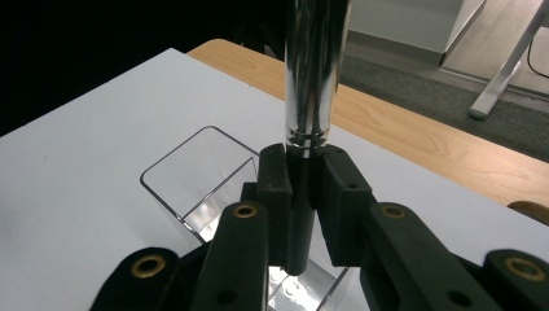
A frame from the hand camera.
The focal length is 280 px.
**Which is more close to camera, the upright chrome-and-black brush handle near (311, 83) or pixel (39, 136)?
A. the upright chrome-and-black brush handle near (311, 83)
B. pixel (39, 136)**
A.

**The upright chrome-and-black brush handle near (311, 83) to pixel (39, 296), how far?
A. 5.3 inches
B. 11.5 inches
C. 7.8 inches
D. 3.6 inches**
B.

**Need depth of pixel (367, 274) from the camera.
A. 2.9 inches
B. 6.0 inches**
A.

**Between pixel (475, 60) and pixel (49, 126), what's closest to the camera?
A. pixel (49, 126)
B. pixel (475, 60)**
A.

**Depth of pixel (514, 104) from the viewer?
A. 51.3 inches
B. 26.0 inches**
A.

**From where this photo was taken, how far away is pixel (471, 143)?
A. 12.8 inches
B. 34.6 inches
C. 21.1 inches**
A.

